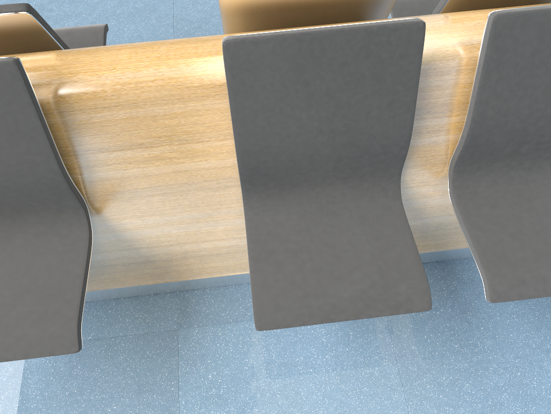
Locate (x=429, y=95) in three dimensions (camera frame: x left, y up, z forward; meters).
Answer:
(-0.43, 0.31, 1.33)

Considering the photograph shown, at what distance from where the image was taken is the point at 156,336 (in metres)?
1.68

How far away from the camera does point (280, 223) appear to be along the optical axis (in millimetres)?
1452

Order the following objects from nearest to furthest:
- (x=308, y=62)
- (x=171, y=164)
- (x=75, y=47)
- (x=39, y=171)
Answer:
1. (x=308, y=62)
2. (x=39, y=171)
3. (x=171, y=164)
4. (x=75, y=47)

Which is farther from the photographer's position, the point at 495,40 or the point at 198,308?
the point at 198,308

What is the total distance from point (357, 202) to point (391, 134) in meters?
0.25

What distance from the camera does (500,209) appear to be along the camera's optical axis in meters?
1.46

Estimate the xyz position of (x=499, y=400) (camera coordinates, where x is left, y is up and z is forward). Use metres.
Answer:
(-0.73, -0.63, 1.55)

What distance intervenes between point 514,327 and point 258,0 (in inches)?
53.8

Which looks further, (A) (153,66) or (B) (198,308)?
(B) (198,308)

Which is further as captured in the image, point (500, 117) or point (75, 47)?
point (75, 47)

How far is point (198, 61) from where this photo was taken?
1240 millimetres

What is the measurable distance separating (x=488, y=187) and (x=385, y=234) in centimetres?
38

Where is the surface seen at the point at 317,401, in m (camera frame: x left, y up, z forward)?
(-0.14, -0.64, 1.56)

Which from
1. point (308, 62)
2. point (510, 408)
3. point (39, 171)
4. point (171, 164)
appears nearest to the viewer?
point (308, 62)

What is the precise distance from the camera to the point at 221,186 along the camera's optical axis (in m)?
1.47

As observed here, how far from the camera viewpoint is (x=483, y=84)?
1251 mm

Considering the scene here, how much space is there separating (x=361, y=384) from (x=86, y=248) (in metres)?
0.98

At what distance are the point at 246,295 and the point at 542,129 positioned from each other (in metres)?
1.09

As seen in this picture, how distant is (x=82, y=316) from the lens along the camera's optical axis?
1319 millimetres

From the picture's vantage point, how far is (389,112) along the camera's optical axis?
1.28 meters

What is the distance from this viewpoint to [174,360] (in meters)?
1.64

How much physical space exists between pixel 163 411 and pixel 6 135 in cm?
97
